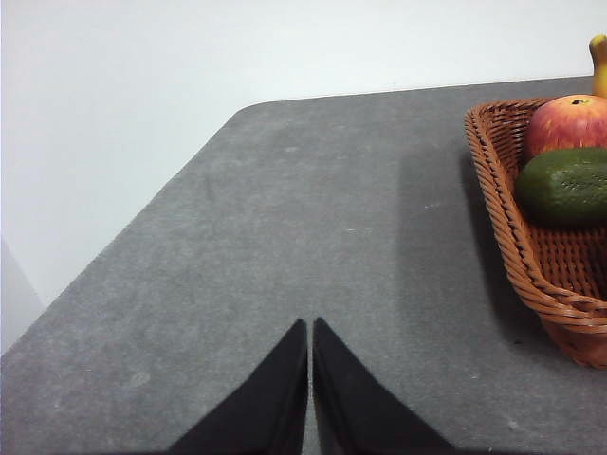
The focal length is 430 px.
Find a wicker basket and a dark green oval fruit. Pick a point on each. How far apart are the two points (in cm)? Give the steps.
Wicker basket: at (555, 265), depth ~ 29.2 cm
Dark green oval fruit: at (561, 185), depth ~ 29.6 cm
Difference across the image ~ 5.5 cm
Depth difference = 29.6 - 29.2 = 0.4 cm
Straight-line distance = sqrt(difference across the image**2 + depth difference**2) = sqrt(5.5**2 + 0.4**2) = 5.5 cm
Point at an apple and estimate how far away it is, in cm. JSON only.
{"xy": [570, 122], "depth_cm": 33.5}
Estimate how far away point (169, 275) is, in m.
0.359
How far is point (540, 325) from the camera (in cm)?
26.3
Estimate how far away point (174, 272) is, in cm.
36.1
